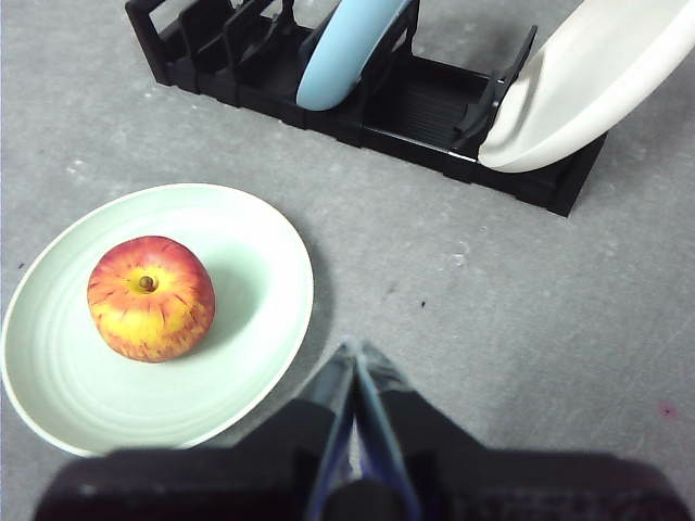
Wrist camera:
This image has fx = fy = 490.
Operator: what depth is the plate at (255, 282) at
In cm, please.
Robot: roughly 35.1 cm
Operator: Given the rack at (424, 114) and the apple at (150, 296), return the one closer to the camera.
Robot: the apple
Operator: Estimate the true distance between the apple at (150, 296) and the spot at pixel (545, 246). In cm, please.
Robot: roughly 27.0 cm
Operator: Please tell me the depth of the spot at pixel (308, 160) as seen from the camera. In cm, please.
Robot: roughly 41.8 cm
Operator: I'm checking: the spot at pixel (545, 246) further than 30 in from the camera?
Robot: no
